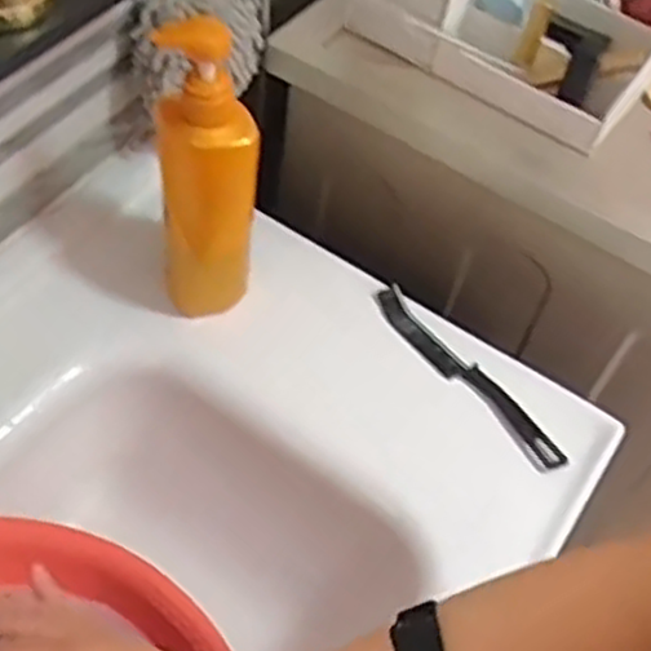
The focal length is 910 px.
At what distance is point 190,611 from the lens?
66.4 cm

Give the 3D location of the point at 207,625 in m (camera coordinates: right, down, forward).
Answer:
(-0.086, 0.217, 0.660)

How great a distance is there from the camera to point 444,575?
27.35 inches

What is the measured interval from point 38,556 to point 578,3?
63.1cm

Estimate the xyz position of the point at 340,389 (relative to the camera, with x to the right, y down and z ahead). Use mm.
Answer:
(12, 54, 772)

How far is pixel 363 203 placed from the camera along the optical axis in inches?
35.11

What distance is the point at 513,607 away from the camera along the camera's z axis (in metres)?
0.41

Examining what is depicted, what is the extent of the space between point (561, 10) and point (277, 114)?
0.27 m

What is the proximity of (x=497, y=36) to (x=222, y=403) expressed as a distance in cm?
40.4

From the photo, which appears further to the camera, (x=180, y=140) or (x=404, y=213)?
(x=404, y=213)

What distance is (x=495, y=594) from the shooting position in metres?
0.42

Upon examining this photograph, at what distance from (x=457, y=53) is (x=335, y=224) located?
223 millimetres

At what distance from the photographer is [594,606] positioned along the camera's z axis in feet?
1.29

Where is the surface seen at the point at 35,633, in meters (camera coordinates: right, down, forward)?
(-0.145, 0.154, 0.453)

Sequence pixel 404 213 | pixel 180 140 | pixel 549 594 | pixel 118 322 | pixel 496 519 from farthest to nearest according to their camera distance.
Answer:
pixel 404 213 > pixel 118 322 > pixel 496 519 > pixel 180 140 > pixel 549 594

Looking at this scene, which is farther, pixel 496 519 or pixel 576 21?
pixel 576 21

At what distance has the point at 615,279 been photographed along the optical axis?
2.522 feet

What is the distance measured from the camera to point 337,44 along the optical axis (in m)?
0.83

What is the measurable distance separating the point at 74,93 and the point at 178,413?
0.28m

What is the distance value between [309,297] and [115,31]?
0.916 feet

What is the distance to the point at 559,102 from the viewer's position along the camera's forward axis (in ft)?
2.49

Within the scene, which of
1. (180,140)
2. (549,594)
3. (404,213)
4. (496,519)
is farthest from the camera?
(404,213)

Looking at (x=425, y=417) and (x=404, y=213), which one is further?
(x=404, y=213)
